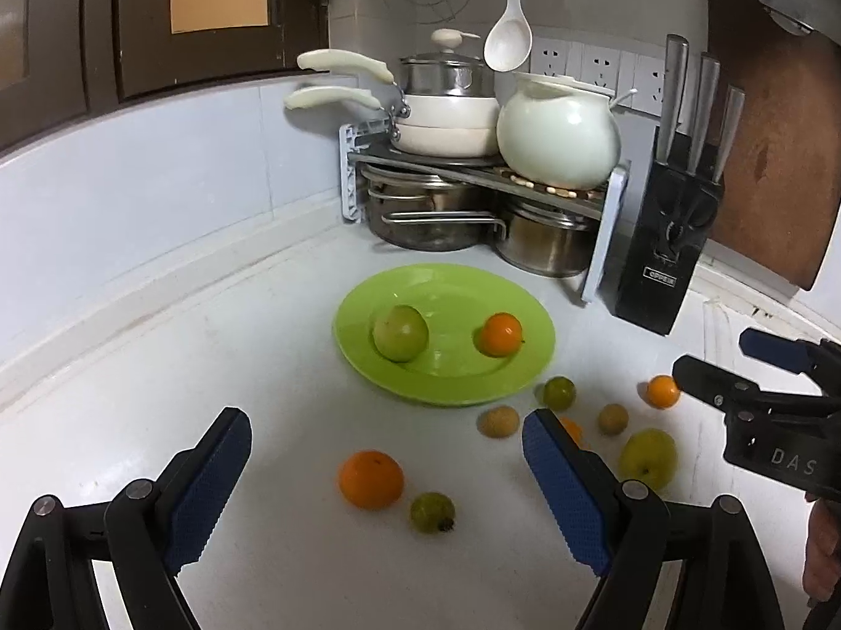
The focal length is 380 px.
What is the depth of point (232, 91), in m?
0.395
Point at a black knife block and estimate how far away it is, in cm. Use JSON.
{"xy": [665, 255], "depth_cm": 34.5}
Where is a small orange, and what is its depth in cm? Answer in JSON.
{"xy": [662, 390], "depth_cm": 27.9}
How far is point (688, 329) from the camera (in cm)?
38.6
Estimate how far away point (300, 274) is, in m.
0.492
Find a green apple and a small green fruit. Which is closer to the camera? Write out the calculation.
Green apple: at (400, 333), depth ≈ 32.4 cm
Small green fruit: at (433, 512), depth ≈ 20.9 cm
Compare the depths: 20.9 < 32.4
Closer to the camera: small green fruit
